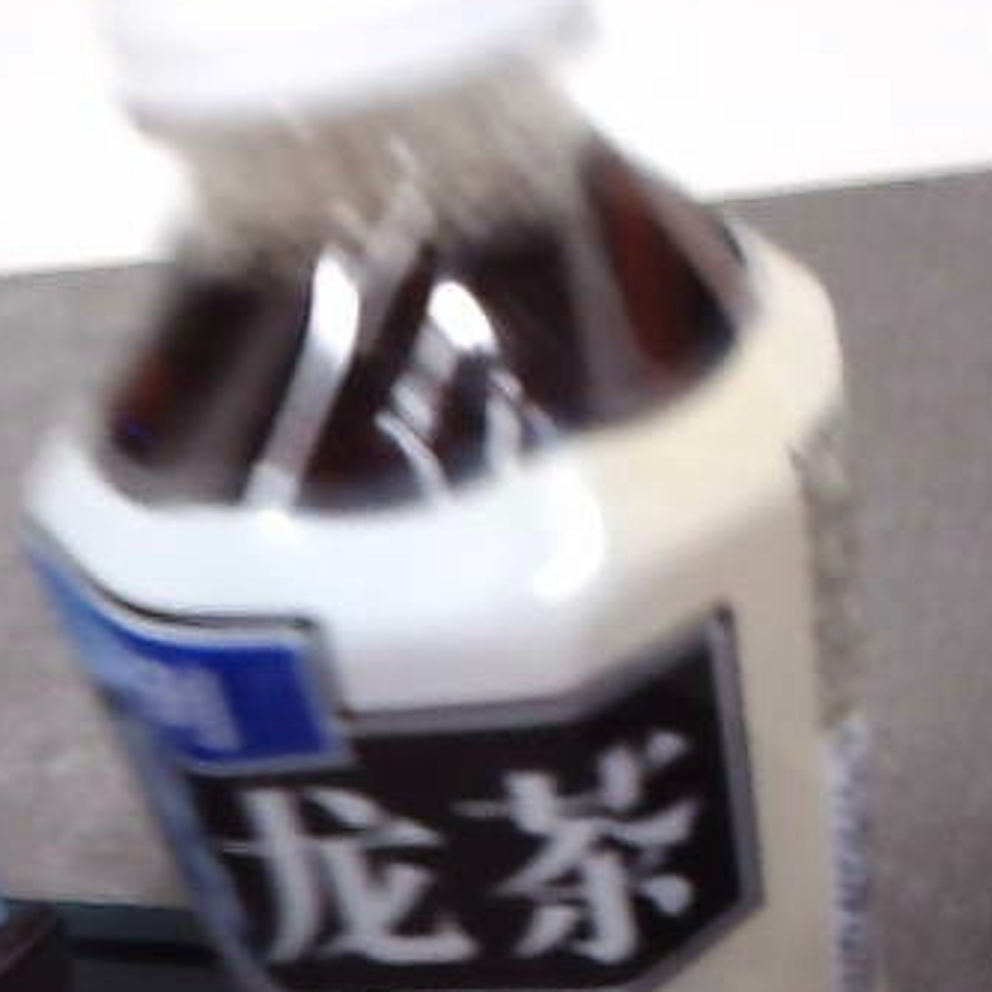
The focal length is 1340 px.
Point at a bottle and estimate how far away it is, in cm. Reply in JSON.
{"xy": [445, 537], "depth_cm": 8.9}
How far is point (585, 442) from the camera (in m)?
0.09
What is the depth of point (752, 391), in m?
0.10
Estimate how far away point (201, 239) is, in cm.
9.6
